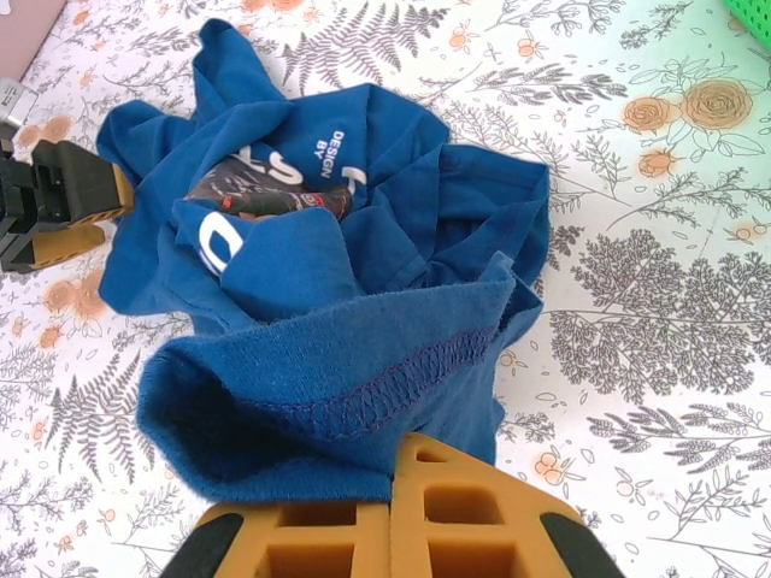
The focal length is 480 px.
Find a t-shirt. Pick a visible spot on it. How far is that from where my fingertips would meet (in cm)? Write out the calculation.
Where the fingertips would meet: at (389, 460), depth ≈ 9.4 cm
T-shirt: at (315, 378), depth ≈ 6.9 cm
Ahead = object depth - fingertip depth = 6.9 - 9.4 = -2.5 cm
Right of the fingertips ≈ -1.1 cm
Down from the fingertips ≈ -2.1 cm
Straight-line distance = sqrt(ahead^2 + right^2 + down^2) = sqrt((-2.5)^2 + (-1.1)^2 + (-2.1)^2) = 3.4 cm
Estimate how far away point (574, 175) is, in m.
0.323
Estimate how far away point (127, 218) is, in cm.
37.0
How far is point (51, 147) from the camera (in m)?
0.330
